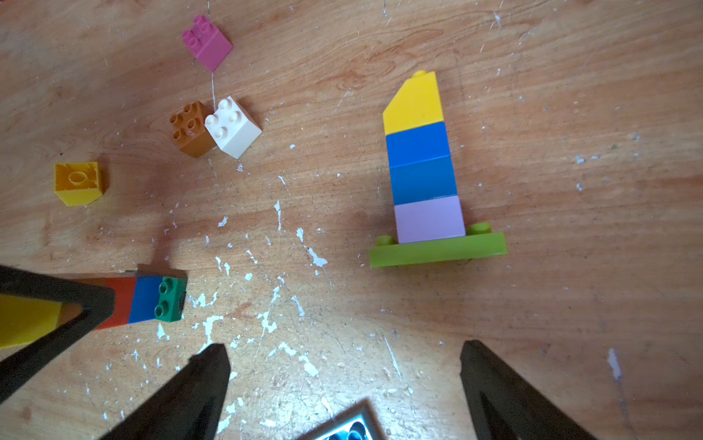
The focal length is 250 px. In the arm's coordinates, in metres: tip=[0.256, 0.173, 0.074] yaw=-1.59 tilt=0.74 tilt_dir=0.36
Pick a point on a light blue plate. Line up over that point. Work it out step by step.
Light blue plate: pixel (350, 424)
Spot straight below the gripper: (377, 324)
Offset right in the image ≈ -0.015 m
Offset up in the image ≈ -0.049 m
Image right, in the arm's axes = (cos(yaw), sin(yaw)) = (cos(-1.59), sin(-1.59)) = (-0.019, -1.000)
Image up, in the arm's axes = (-sin(yaw), cos(yaw)) = (1.000, -0.019)
Move = offset right × image right + offset up × image up = -0.015 × (-0.019, -1.000) + (-0.049) × (1.000, -0.019) = (-0.049, 0.016) m
Goal = tip + move = (0.256, 0.173) + (-0.049, 0.016) = (0.207, 0.189) m
Distance to move = √((-0.049)² + 0.016²) = 0.052 m
Lined up to begin with (within 0.02 m)? 0.052 ≥ 0.02, so no
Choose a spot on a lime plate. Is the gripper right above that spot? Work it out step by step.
Lime plate: pixel (437, 252)
Spot straight below the gripper: (377, 324)
Offset right in the image ≈ 0.037 m
Offset up in the image ≈ 0.039 m
Image right, in the arm's axes = (cos(yaw), sin(yaw)) = (cos(-1.59), sin(-1.59)) = (-0.019, -1.000)
Image up, in the arm's axes = (-sin(yaw), cos(yaw)) = (1.000, -0.019)
Move = offset right × image right + offset up × image up = 0.037 × (-0.019, -1.000) + 0.039 × (1.000, -0.019) = (0.038, -0.038) m
Goal = tip + move = (0.256, 0.173) + (0.038, -0.038) = (0.294, 0.135) m
Distance to move = √(0.038² + (-0.038)²) = 0.054 m
Lined up (within 0.02 m)? 0.054 ≥ 0.02, so no
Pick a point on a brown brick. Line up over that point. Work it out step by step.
Brown brick: pixel (190, 129)
Spot straight below the gripper: (377, 324)
Offset right in the image ≈ -0.149 m
Offset up in the image ≈ 0.135 m
Image right, in the arm's axes = (cos(yaw), sin(yaw)) = (cos(-1.59), sin(-1.59)) = (-0.019, -1.000)
Image up, in the arm's axes = (-sin(yaw), cos(yaw)) = (1.000, -0.019)
Move = offset right × image right + offset up × image up = -0.149 × (-0.019, -1.000) + 0.135 × (1.000, -0.019) = (0.138, 0.146) m
Goal = tip + move = (0.256, 0.173) + (0.138, 0.146) = (0.394, 0.319) m
Distance to move = √(0.138² + 0.146²) = 0.201 m
Lined up to begin with (within 0.02 m)? 0.201 ≥ 0.02, so no
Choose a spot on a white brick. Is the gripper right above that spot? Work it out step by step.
White brick: pixel (233, 126)
Spot straight below the gripper: (377, 324)
Offset right in the image ≈ -0.108 m
Offset up in the image ≈ 0.133 m
Image right, in the arm's axes = (cos(yaw), sin(yaw)) = (cos(-1.59), sin(-1.59)) = (-0.019, -1.000)
Image up, in the arm's axes = (-sin(yaw), cos(yaw)) = (1.000, -0.019)
Move = offset right × image right + offset up × image up = -0.108 × (-0.019, -1.000) + 0.133 × (1.000, -0.019) = (0.135, 0.105) m
Goal = tip + move = (0.256, 0.173) + (0.135, 0.105) = (0.391, 0.278) m
Distance to move = √(0.135² + 0.105²) = 0.171 m
Lined up (within 0.02 m)? 0.171 ≥ 0.02, so no
